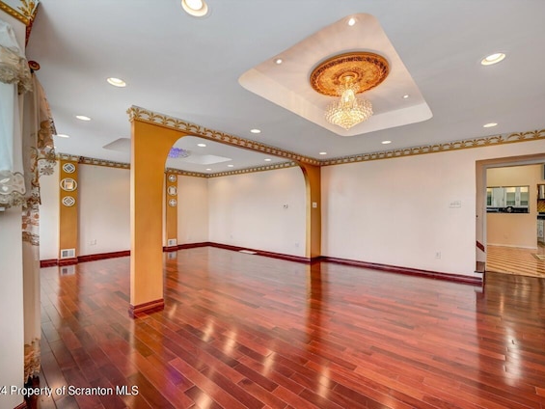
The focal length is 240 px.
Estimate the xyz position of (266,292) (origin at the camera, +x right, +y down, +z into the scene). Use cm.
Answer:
(-8, 143, 394)

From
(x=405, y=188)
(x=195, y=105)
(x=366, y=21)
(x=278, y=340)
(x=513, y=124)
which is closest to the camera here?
(x=366, y=21)

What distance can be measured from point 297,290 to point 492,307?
2736mm

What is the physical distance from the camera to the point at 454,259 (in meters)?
4.56

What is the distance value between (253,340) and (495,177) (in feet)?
34.5

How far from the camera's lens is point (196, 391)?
183 centimetres

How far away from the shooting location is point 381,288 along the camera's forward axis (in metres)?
4.09

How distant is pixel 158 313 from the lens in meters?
3.19

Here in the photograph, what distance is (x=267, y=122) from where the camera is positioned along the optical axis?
3.58m

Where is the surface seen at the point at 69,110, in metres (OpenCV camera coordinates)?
(-2.65, -1.23, 3.28)

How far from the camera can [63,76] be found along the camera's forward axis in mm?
2400

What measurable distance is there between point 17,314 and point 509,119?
561cm

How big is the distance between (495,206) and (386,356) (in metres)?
9.46

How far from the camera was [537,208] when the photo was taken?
25.4 feet

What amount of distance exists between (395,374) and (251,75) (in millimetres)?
3102

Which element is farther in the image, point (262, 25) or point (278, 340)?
point (278, 340)

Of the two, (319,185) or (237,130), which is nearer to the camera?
(237,130)

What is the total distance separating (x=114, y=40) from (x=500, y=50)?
9.80ft

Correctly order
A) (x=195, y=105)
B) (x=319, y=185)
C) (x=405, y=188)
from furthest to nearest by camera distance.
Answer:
(x=319, y=185) > (x=405, y=188) > (x=195, y=105)

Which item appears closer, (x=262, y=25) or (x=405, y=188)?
(x=262, y=25)

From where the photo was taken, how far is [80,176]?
6381mm

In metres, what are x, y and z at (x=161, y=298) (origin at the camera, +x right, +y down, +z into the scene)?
(-1.52, 1.30, 3.40)

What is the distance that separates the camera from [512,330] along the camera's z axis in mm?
2621
